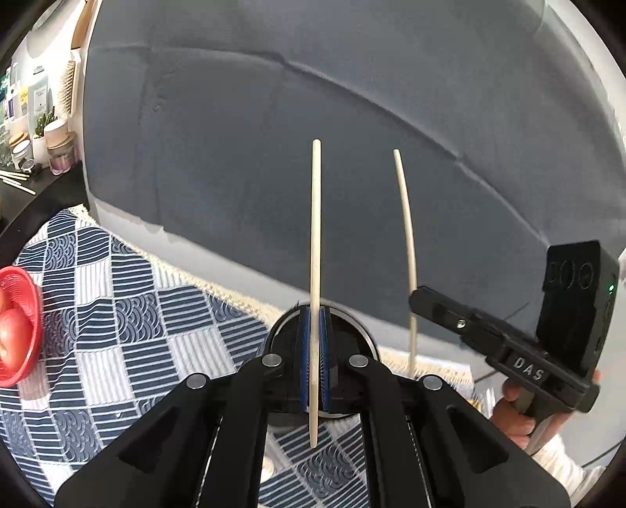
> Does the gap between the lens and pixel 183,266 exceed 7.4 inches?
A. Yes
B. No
A.
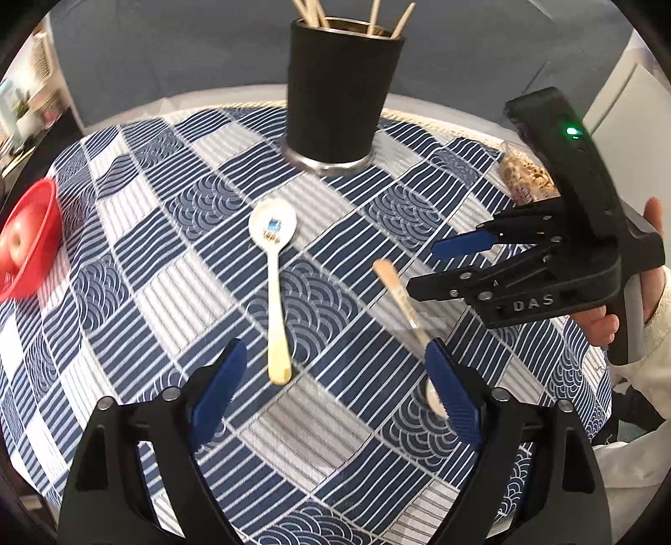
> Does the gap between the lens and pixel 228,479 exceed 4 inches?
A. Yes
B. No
A.
